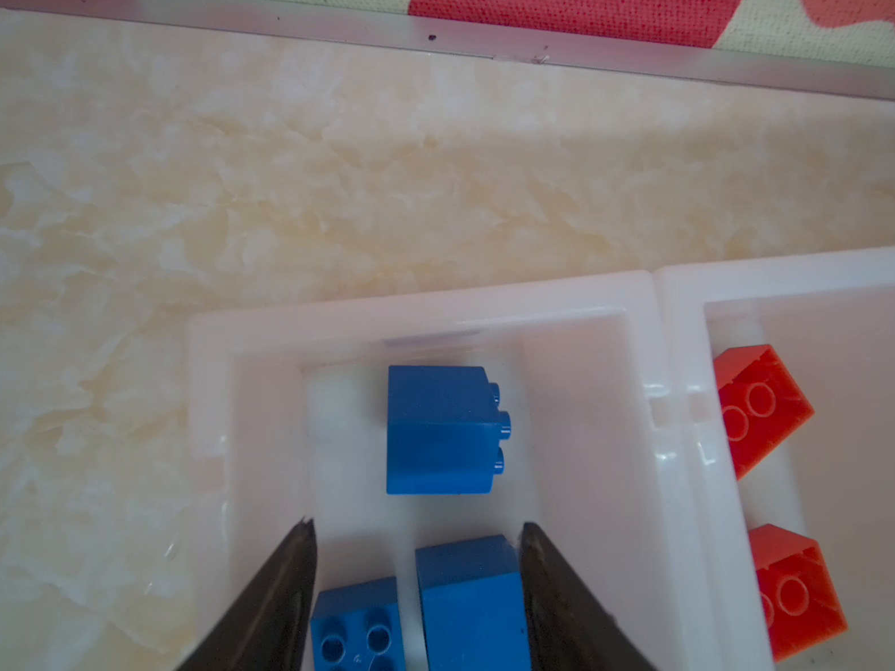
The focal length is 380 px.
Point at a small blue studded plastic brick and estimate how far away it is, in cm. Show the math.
Position in the image: (449, 428)
Endpoints: (387, 429), (511, 429)
Apparent span = 511 - 387 = 124 px
True span: about 3.7 cm
Depth = focal length * true span / apparent span = 380 * 3.7 / 124 = 11.3 cm
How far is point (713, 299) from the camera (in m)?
0.100
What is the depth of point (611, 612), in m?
0.117
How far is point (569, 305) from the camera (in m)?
0.097
